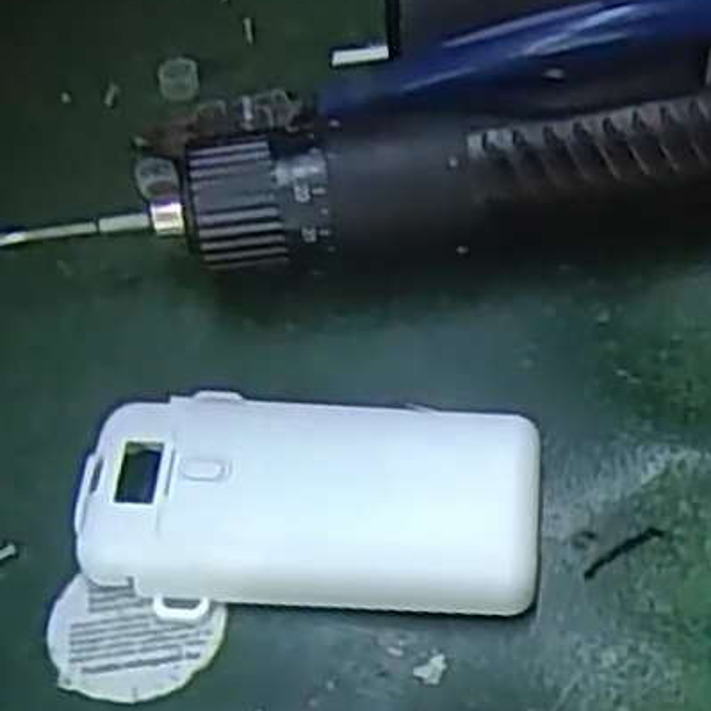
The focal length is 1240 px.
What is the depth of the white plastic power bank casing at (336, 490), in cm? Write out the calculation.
Edges: (74, 505), (540, 505)
True span ≈ 9.8 cm
Span in the image = 540 - 74 = 466 px
Depth = focal length · true span / span in the image = 1240 · 9.8 / 466 = 26.1 cm
